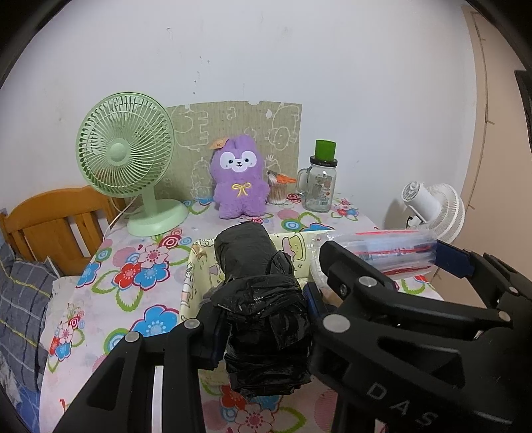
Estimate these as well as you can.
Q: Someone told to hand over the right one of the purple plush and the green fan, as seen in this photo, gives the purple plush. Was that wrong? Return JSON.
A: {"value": "no"}
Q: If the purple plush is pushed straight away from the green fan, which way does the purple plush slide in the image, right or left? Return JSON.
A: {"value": "right"}
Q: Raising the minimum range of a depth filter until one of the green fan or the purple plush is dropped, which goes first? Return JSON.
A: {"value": "the green fan"}
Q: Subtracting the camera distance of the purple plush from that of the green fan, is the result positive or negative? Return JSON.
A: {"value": "negative"}
